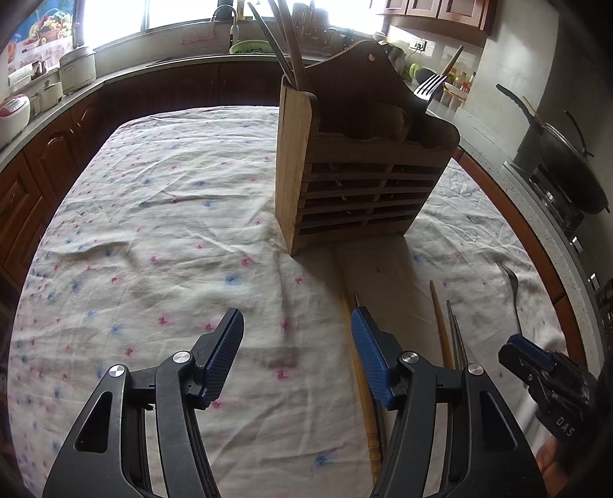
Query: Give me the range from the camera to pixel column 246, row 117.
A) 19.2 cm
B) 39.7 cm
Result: B
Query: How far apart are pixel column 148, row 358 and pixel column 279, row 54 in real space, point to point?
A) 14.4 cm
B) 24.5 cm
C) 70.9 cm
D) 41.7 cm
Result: B
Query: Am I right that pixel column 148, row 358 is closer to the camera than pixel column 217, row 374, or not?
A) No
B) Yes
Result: A
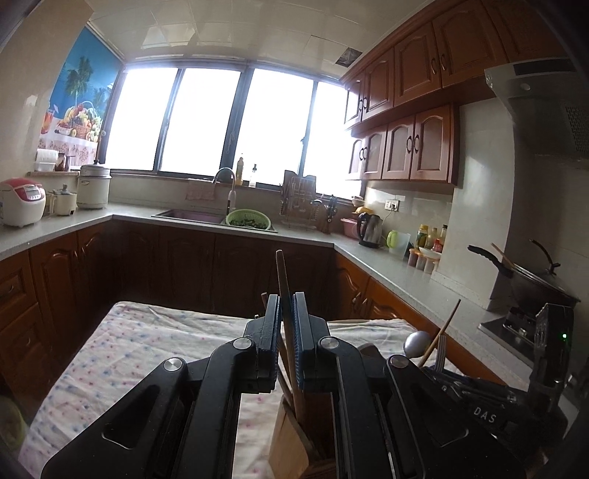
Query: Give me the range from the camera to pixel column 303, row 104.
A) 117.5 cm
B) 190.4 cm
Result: B
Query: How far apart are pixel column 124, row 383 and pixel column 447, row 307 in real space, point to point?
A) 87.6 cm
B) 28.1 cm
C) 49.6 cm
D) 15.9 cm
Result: A
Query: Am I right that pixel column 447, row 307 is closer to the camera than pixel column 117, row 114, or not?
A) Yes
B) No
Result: A
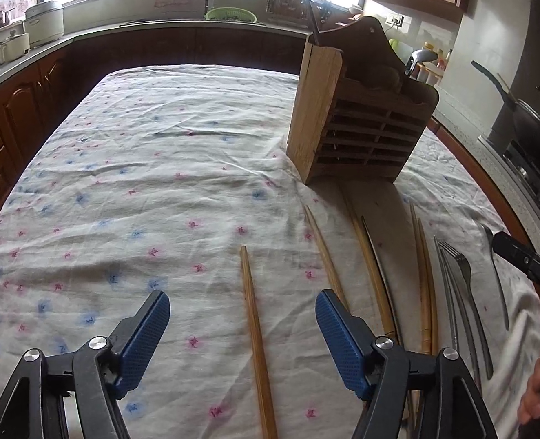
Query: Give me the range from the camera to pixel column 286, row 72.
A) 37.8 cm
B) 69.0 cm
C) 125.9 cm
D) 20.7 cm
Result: C
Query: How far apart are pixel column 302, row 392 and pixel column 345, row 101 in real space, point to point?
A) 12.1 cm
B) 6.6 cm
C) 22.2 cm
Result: C
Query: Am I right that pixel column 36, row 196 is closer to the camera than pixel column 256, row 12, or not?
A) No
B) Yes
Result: B
